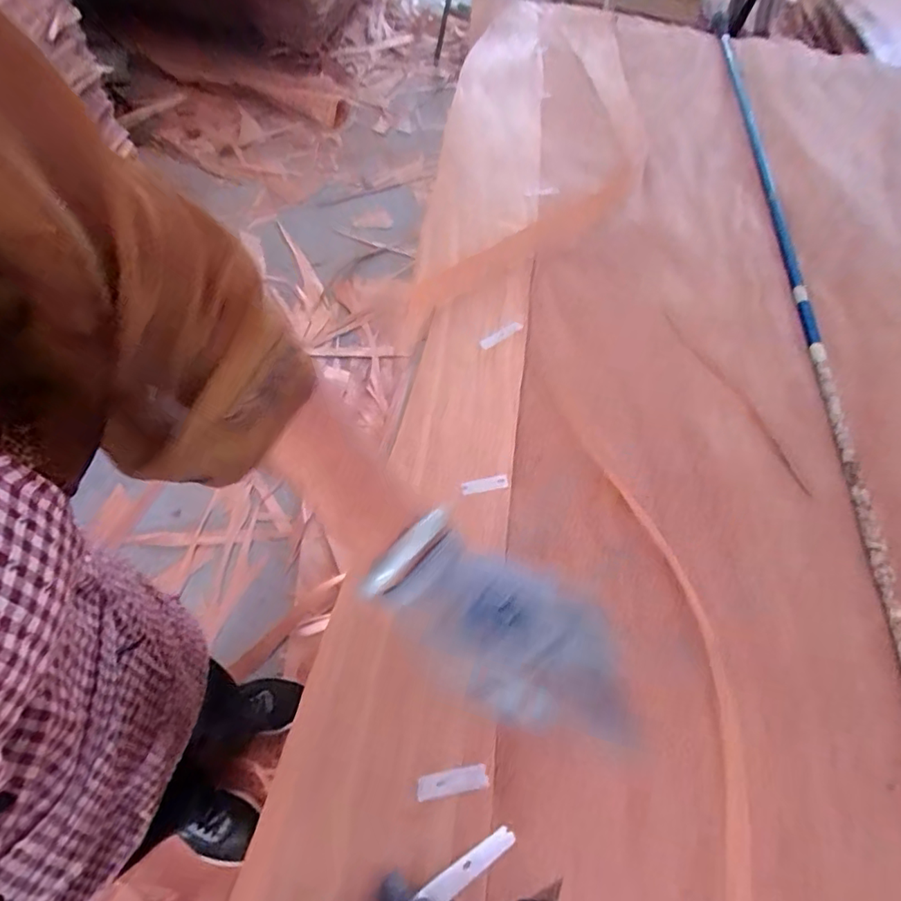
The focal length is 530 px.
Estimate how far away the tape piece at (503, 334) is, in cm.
56.9
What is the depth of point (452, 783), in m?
0.345
